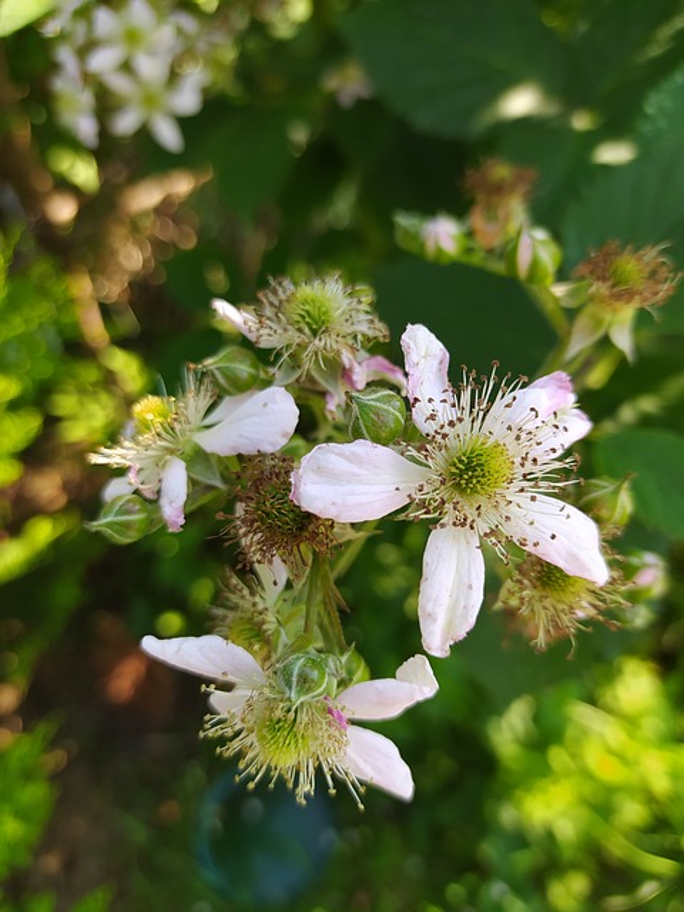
[request] Teleop here, how wide is the pink-tinged petal near (355, 480) so I can set the jaws?
[reply] 0.7 centimeters
[request] Please tell me the depth of the pink-tinged petal near (355, 480) as seen from the camera.
[A] 2.1 centimeters
[B] 4.6 centimeters
[C] 9.9 centimeters
[D] 1.0 centimeters
[reply] C
[request] How far away does the unopened bud near (431, 235) sit from the point where this was shot?
[A] 6.8 centimeters
[B] 13.1 centimeters
[reply] B
[request] Next: overall length of the pink-tinged petal near (355, 480).
[A] 1.2 centimeters
[B] 2.7 centimeters
[reply] A
[request] how far away is the unopened bud near (431, 235) from the pink-tinged petal near (355, 480)
[A] 4.4 centimeters
[B] 2.6 centimeters
[C] 1.5 centimeters
[reply] A
